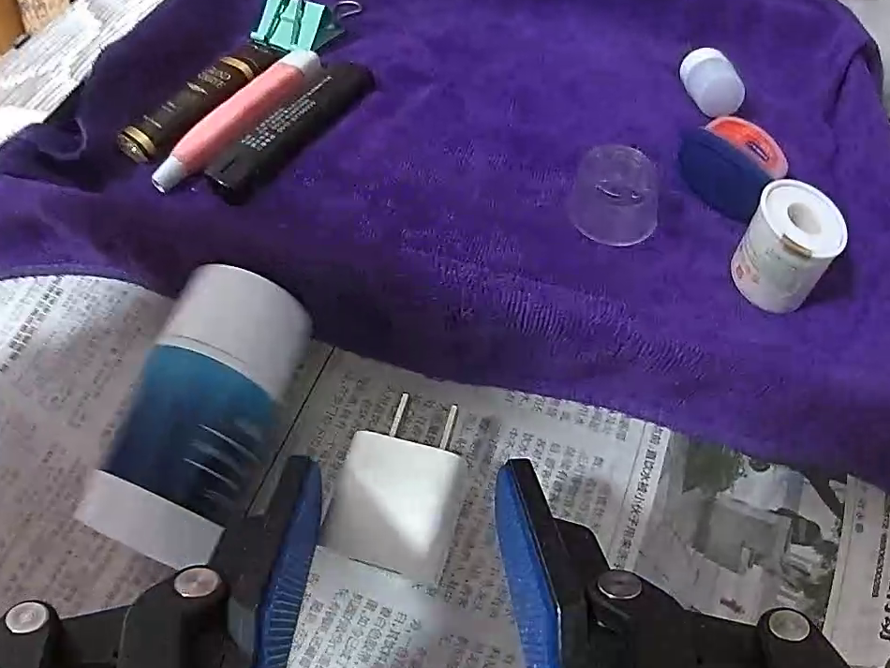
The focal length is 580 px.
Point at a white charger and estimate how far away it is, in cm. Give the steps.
Pixel: (393, 500)
Opposite edges: (343, 465), (460, 502)
Size in the image = sqrt((460 - 343)^2 + (502 - 465)^2) = 123 px
Real size ≈ 2.6 cm
Depth = focal length * real size / size in the image = 580 * 2.6 / 123 = 12.3 cm
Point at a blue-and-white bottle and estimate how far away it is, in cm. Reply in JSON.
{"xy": [203, 411], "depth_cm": 12.2}
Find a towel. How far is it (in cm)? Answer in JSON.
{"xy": [493, 140], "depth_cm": 20.2}
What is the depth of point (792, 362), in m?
0.111
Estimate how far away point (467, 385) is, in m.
0.157
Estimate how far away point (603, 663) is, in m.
0.066
